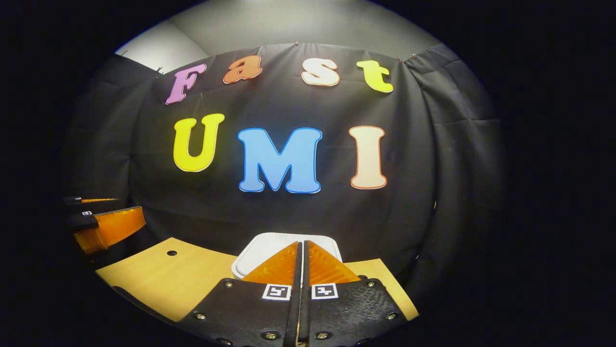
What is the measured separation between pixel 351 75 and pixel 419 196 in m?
0.748

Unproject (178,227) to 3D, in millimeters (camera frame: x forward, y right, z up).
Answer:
(561, -650, -296)

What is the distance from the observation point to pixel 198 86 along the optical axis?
20.64 inches

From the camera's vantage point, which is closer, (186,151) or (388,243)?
(186,151)

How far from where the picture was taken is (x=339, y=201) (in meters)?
0.604

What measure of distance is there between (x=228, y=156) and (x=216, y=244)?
0.473 metres

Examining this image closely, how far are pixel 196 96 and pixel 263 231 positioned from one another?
32.08 inches

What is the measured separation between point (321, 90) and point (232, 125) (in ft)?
1.367

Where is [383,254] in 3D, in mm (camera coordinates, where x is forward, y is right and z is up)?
(619, 408, -447)

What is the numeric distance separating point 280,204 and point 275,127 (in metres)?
0.344

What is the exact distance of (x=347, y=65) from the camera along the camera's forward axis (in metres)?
0.565

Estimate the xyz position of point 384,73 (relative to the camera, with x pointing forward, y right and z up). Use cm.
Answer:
(57.6, 44.3, 64.5)

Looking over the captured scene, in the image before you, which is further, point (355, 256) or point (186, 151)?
point (355, 256)

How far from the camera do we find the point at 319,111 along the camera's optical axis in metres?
0.577

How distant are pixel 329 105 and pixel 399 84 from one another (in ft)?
1.583

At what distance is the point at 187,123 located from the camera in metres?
0.530

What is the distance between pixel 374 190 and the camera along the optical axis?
603mm

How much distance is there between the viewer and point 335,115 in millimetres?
579

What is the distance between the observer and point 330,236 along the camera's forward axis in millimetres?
613

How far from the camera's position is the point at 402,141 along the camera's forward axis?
58.8 centimetres
